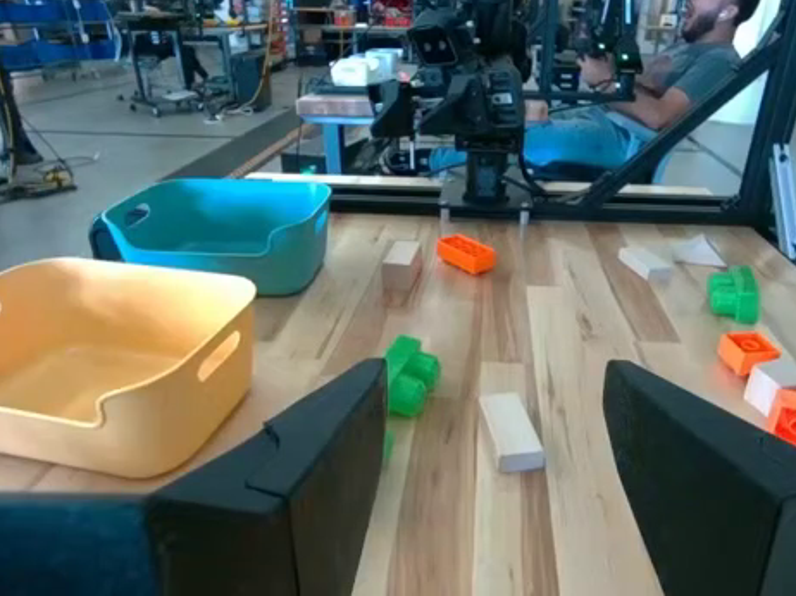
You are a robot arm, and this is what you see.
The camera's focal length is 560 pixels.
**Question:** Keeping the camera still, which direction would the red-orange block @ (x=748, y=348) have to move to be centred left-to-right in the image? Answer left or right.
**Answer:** left

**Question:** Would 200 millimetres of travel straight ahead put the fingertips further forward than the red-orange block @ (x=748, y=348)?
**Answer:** no

